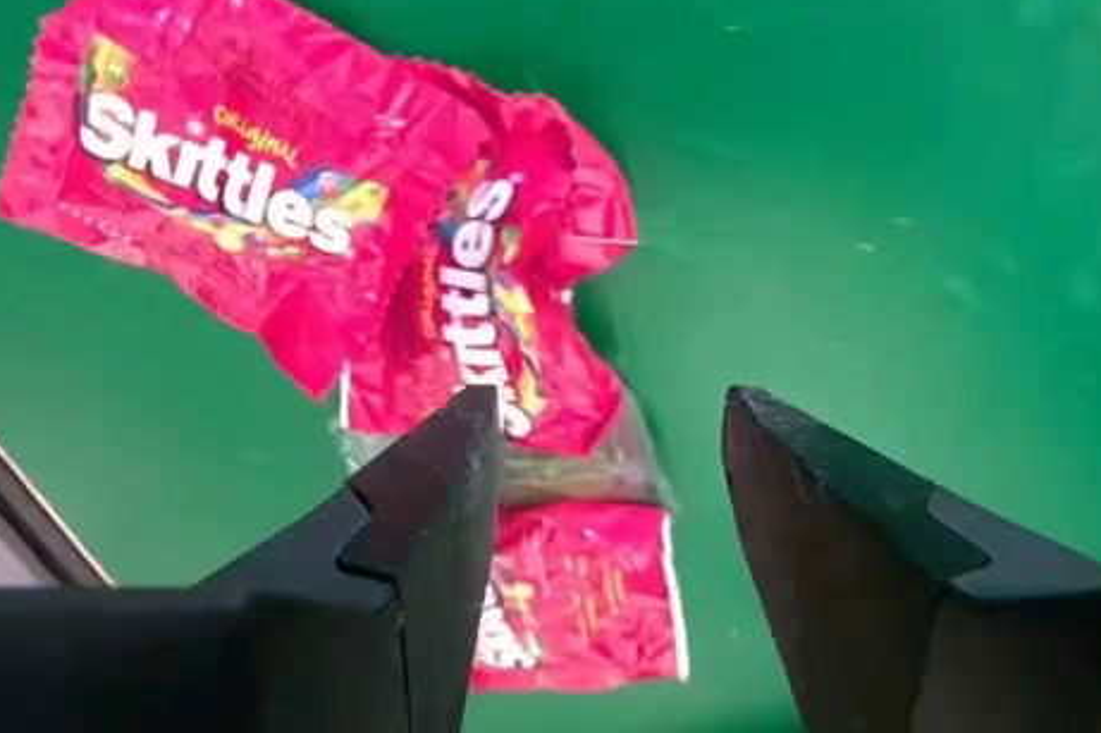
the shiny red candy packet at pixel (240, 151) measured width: 8.3 cm
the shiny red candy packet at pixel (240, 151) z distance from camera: 15.7 cm
